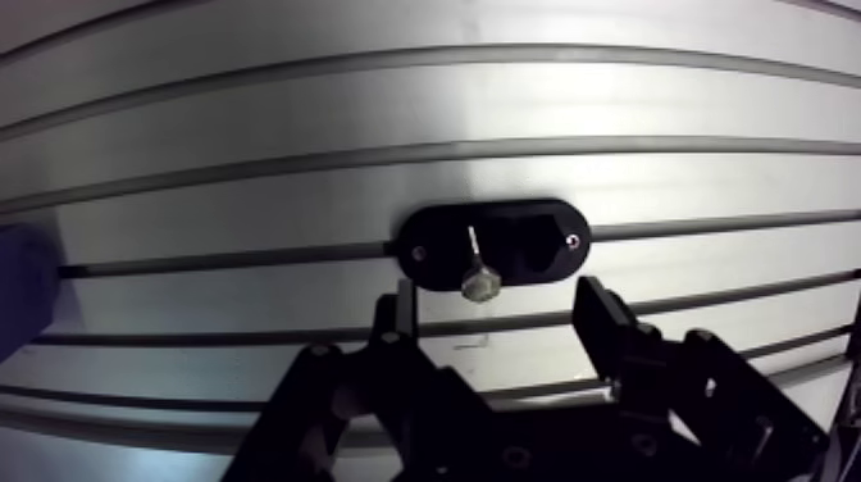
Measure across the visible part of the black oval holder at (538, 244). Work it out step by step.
Actual size ≈ 10.7 cm
Opposite edges: (391, 252), (591, 238)
Size in the image = √((591 − 391)² + (252 − 238)²) = 200 px
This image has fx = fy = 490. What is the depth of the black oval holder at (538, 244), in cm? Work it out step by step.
Distance from the camera = focal length × actual size ÷ size in the image = 490 × 10.7 ÷ 200 = 26.2 cm
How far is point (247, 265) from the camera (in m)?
0.271
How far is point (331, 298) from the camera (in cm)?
27.4
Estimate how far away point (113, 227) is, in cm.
26.0
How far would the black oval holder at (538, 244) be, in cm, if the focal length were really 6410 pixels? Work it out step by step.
Distance from the camera = focal length × actual size ÷ size in the image = 6410 × 10.7 ÷ 200 = 342.9 cm
